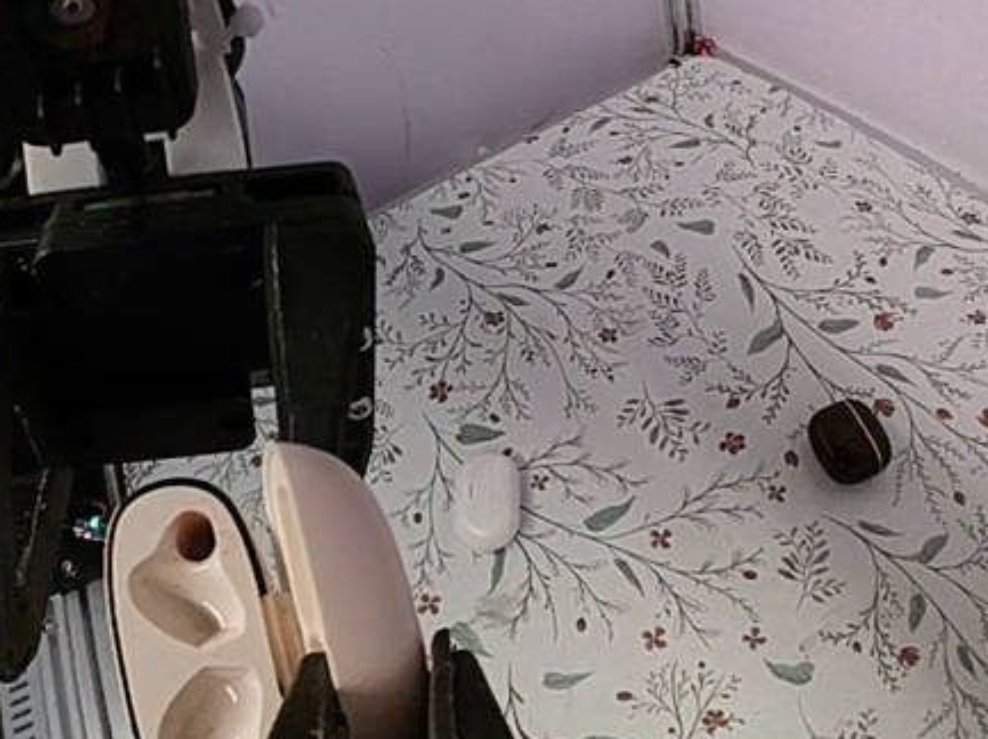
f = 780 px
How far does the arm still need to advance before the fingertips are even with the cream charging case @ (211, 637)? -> ~0.6 centimeters
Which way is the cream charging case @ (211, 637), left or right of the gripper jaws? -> left
